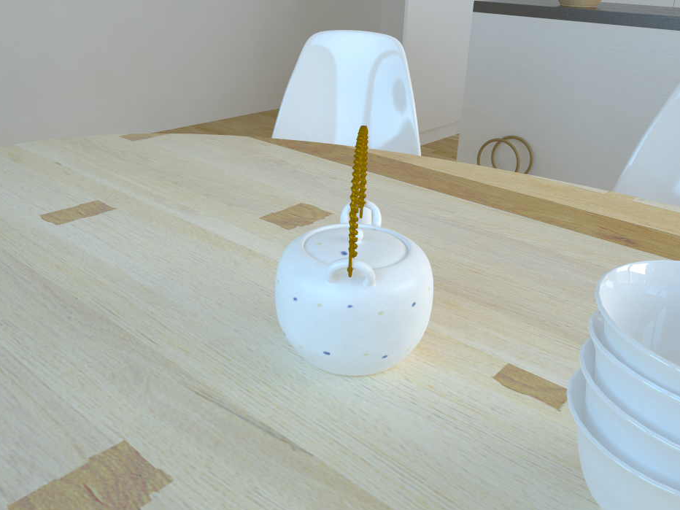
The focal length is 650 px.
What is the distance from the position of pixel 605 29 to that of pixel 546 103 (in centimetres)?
31

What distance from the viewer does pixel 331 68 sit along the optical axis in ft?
5.58

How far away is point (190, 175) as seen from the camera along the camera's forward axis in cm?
108

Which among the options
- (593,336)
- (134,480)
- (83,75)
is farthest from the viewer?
(83,75)

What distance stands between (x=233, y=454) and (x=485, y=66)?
216cm

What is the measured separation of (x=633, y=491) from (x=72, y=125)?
3774 mm

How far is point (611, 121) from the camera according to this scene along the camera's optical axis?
2.15m

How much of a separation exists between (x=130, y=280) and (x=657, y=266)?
541mm

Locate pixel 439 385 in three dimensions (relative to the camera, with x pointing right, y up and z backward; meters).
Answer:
(0.09, -0.12, -0.58)

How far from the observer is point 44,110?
3495 mm

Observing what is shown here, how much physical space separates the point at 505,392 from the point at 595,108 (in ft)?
6.09

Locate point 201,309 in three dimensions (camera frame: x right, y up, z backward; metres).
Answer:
(-0.15, -0.06, -0.68)

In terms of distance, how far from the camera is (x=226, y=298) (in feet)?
2.32

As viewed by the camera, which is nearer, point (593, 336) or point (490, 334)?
point (593, 336)

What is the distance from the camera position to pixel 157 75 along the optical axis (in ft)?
13.0

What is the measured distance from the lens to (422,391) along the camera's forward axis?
0.57 metres

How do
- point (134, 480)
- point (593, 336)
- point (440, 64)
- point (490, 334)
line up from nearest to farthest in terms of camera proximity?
point (593, 336), point (134, 480), point (490, 334), point (440, 64)

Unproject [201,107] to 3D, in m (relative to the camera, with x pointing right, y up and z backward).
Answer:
(-0.93, 0.99, -4.29)

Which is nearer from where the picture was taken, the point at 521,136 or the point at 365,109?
the point at 365,109

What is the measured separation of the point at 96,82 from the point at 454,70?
2168mm

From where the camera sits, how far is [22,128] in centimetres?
344

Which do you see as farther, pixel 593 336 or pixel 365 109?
pixel 365 109

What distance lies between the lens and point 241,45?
14.4 ft
